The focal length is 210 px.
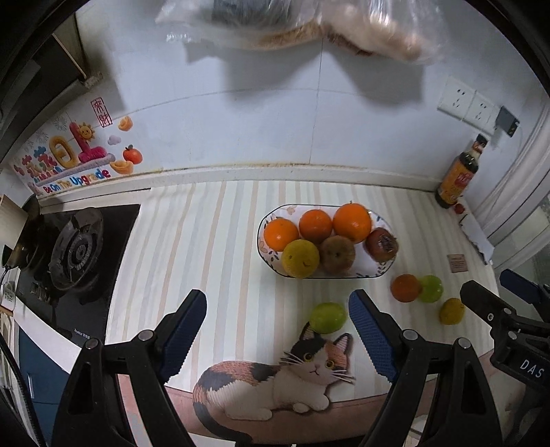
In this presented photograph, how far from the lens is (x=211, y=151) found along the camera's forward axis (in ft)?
1.446

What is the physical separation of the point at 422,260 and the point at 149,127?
67.3 cm

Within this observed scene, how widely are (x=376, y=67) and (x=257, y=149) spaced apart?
0.305 meters

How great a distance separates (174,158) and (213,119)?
15.6 cm

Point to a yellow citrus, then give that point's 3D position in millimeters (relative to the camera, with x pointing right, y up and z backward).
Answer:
(300, 258), at (37, -37, -316)

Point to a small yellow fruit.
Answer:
[450,311]

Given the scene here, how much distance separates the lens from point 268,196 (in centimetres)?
47.9

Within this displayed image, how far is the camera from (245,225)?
43.9 cm

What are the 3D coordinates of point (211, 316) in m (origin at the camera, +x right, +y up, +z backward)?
(-0.114, -0.147, -0.341)

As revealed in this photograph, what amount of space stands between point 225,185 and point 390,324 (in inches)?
19.10

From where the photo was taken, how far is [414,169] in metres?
0.449

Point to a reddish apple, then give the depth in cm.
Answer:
[336,254], 32.8 cm

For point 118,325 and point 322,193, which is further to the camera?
point 322,193

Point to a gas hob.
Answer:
[74,250]

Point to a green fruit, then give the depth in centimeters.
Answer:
(327, 317), 29.5 centimeters

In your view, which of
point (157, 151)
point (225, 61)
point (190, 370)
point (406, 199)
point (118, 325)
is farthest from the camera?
point (406, 199)

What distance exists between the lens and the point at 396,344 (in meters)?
0.066

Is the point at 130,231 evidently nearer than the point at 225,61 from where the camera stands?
No

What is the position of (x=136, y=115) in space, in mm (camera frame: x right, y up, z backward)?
(-299, 255, -327)

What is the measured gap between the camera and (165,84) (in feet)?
0.920

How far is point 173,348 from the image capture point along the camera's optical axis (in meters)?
0.070

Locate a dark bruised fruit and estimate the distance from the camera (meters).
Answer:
(382, 244), 0.338 meters

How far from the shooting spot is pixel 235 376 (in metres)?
0.287
